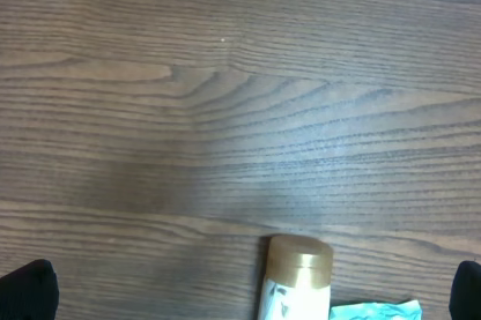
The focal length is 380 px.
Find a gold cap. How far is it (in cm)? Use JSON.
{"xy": [300, 257], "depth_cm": 26.0}
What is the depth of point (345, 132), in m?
0.313
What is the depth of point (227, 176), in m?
0.307
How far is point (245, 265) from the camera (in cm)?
30.4
